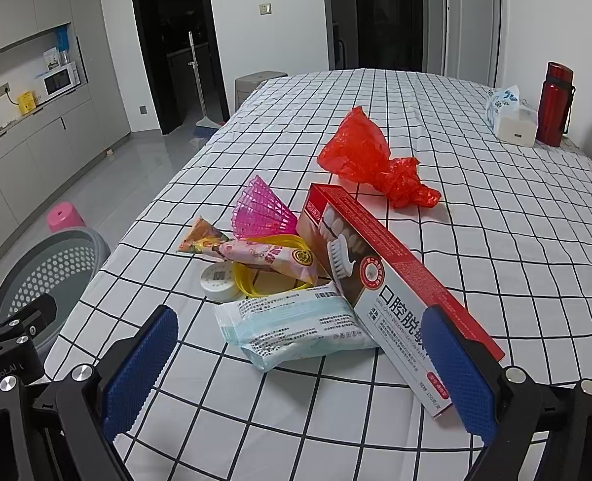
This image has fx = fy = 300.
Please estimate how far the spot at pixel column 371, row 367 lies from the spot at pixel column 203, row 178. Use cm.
35.7 centimetres

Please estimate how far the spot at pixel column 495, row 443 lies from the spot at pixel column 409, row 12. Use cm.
384.1 centimetres

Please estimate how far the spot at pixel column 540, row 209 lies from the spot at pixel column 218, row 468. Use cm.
46.6 centimetres

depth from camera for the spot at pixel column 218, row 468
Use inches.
6.1 inches

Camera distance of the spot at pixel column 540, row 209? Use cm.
31.9 centimetres

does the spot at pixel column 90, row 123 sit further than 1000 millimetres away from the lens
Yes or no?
Yes

